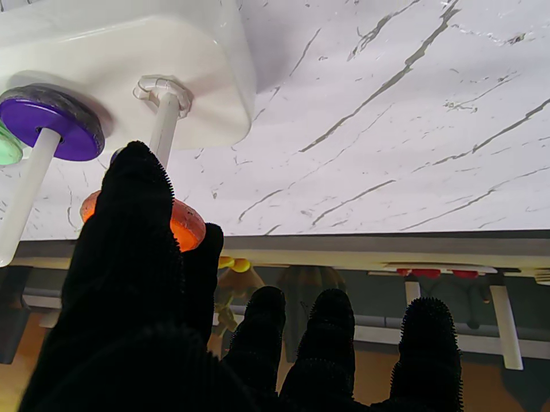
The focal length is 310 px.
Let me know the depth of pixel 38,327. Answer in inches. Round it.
29 in.

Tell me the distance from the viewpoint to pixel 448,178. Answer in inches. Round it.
10 in.

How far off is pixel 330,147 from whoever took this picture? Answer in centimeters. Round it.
24 cm.

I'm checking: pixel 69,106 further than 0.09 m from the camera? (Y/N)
Y.

